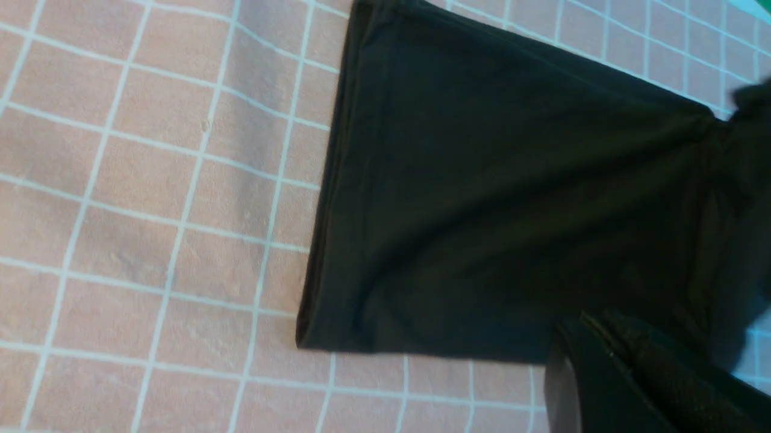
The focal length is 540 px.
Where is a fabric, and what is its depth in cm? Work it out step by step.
Pixel: (542, 190)
Endpoints: (527, 361), (551, 46)
Span in pixels = sqrt((551 - 527)^2 + (361 - 46)^2) = 316 px
Physical span: about 23.4 cm
Depth = focal length * physical span / span in pixels = 540 * 23.4 / 316 = 40.0 cm
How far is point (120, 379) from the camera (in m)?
0.27
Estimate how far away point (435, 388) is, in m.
0.34
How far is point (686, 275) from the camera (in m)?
0.43
